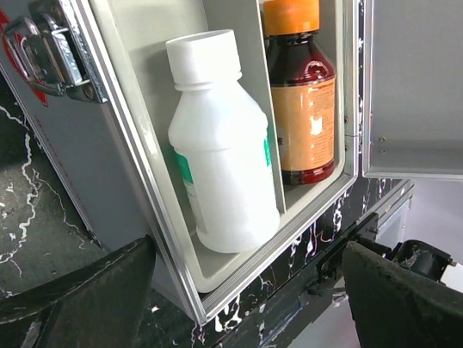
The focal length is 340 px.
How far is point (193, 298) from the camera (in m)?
0.151
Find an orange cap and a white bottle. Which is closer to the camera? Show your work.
Orange cap: at (293, 15), depth ≈ 16.8 cm
White bottle: at (217, 131), depth ≈ 14.2 cm
Depths: 14.2 < 16.8
Closer: white bottle
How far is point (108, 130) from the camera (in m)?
0.117
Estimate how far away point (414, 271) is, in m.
0.485
